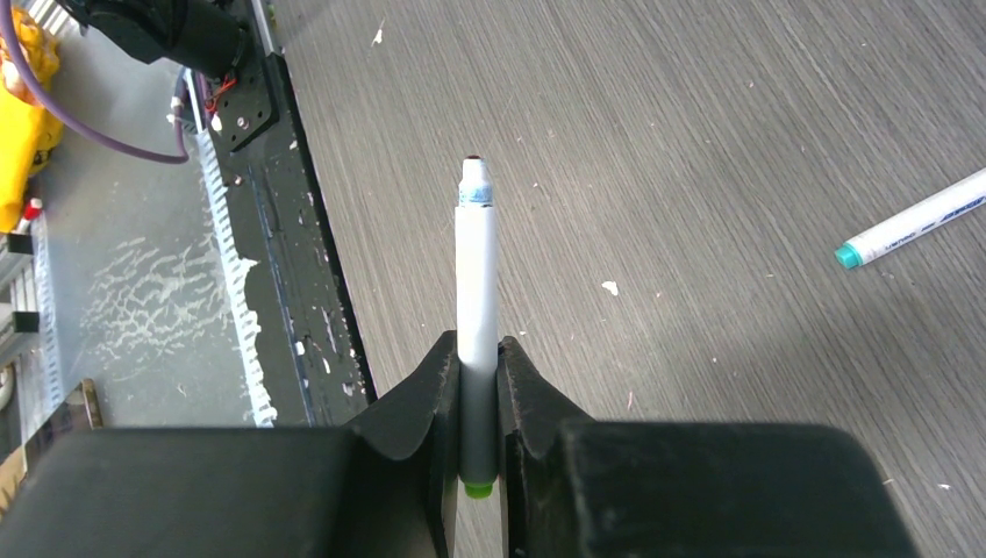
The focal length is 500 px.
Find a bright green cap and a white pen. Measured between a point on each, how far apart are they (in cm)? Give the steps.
Bright green cap: pixel (480, 488), depth ≈ 11.5 cm
White pen: pixel (477, 340), depth ≈ 11.3 cm
Difference in the image plane ≈ 3.4 cm
Depth difference = 11.5 - 11.3 = 0.2 cm
Distance = sqrt(difference in the image plane^2 + depth difference^2) = sqrt(3.4^2 + 0.2^2) = 3.4 cm
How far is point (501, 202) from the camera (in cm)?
33.4
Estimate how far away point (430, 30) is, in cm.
37.7
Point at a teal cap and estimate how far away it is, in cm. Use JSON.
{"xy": [847, 256], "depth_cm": 23.1}
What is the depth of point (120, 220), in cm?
57.6
